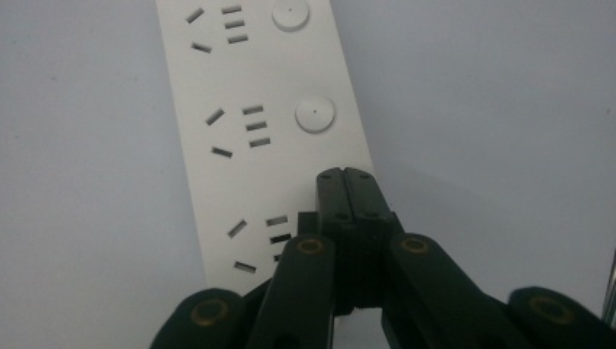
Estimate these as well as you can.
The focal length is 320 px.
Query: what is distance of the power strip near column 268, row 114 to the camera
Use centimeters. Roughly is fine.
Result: 12 centimeters
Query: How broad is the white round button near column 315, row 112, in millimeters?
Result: 14 millimeters
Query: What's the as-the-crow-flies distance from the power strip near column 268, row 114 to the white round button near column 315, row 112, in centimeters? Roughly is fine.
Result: 2 centimeters
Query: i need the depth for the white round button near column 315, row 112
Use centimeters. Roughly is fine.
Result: 12 centimeters
